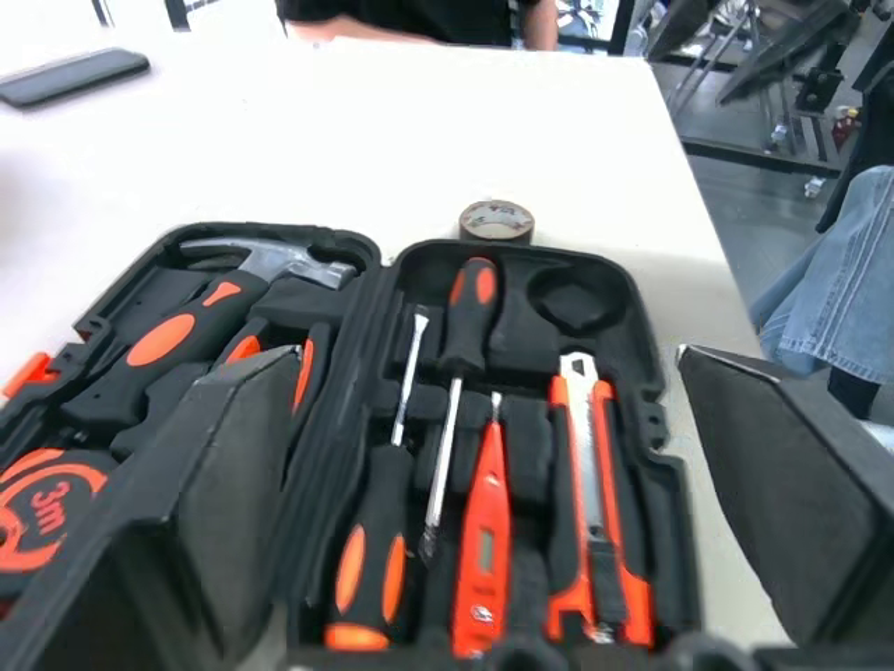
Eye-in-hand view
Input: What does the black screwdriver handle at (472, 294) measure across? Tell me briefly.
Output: Maybe 2.4 cm.
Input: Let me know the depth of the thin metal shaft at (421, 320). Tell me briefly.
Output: Maybe 30.0 cm.
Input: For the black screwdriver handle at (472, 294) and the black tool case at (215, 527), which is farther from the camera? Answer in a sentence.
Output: My answer is the black screwdriver handle.
